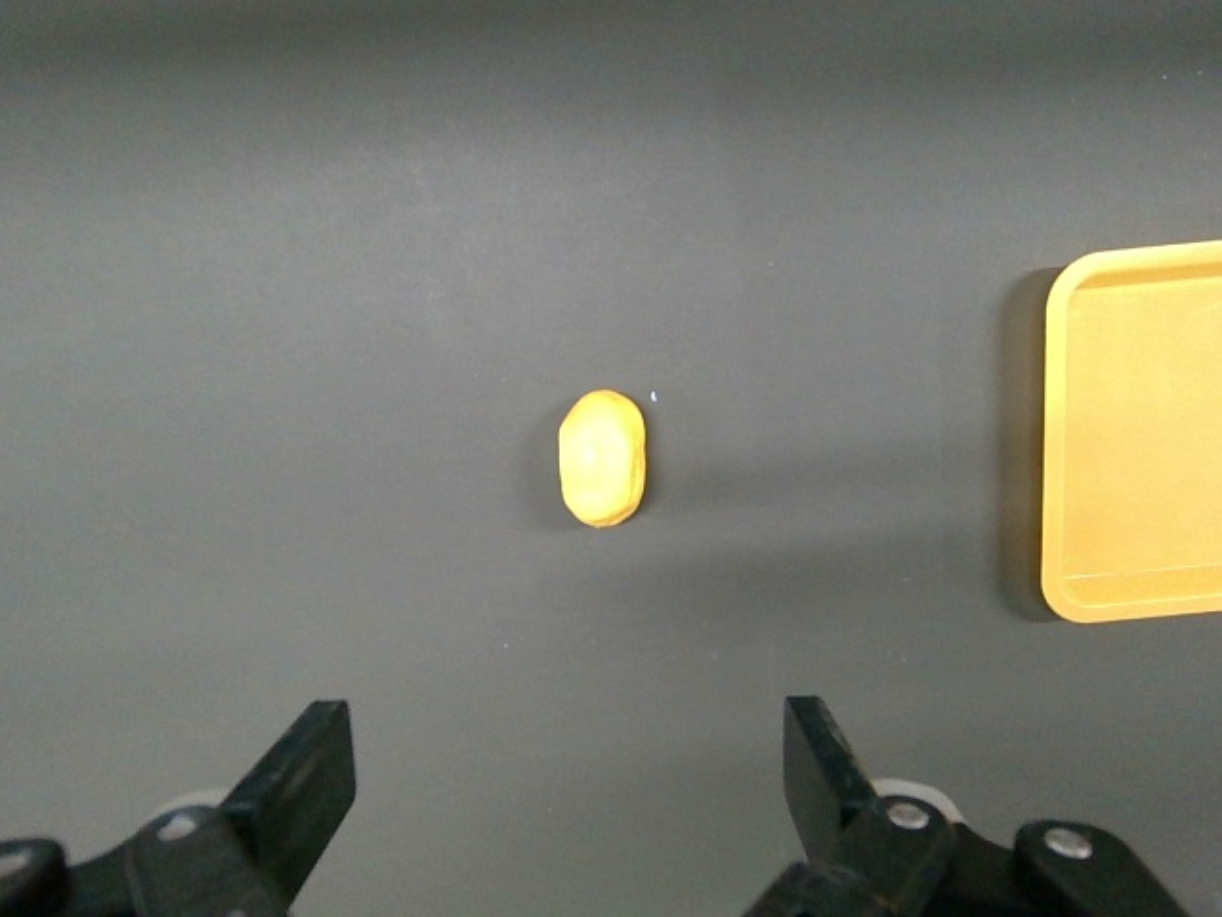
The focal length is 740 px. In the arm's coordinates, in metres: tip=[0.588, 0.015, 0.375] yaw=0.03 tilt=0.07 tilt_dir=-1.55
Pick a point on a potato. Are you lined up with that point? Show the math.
Potato: at (606, 459)
Where the gripper would land: (601, 481)
Error right in the image ≈ 0.003 m
Error up in the image ≈ 0.015 m
Image right, in the arm's axes = (cos(yaw), sin(yaw)) = (cos(0.03), sin(0.03)) = (1.000, 0.030)
Image up, in the arm's axes = (-sin(yaw), cos(yaw)) = (-0.030, 1.000)
Move = error right × image right + error up × image up = 0.003 × (1.000, 0.030) + 0.015 × (-0.030, 1.000) = (0.003, 0.015) m
Goal = tip + move = (0.588, 0.015) + (0.003, 0.015) = (0.591, 0.030) m
Distance to move = √(0.003² + 0.015²) = 0.015 m
Lined up (within 0.02 m)? 0.015 < 0.02, so yes
